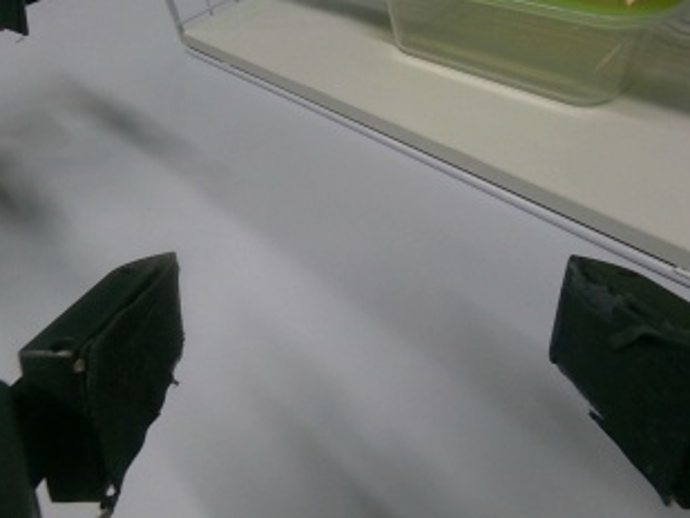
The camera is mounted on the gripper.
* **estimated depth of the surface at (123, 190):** 25.4 cm
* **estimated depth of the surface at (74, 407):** 6.1 cm
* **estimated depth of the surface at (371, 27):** 31.0 cm
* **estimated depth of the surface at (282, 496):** 14.8 cm
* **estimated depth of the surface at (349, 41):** 30.2 cm
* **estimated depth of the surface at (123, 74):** 33.9 cm
